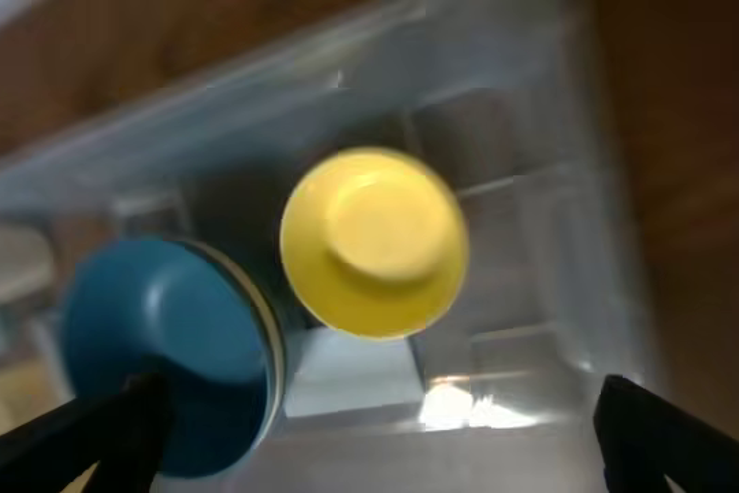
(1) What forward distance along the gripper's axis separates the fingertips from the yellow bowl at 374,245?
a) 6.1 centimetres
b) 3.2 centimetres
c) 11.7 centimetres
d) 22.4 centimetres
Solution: d)
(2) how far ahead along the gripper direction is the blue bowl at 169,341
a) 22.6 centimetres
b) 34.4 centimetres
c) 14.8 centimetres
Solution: a)
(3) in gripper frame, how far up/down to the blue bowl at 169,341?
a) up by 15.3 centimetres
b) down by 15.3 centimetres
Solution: b)
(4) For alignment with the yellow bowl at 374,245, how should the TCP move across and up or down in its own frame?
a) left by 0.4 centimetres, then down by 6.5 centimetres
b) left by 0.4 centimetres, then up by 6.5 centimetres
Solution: a)
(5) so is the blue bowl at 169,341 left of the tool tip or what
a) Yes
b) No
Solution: a)
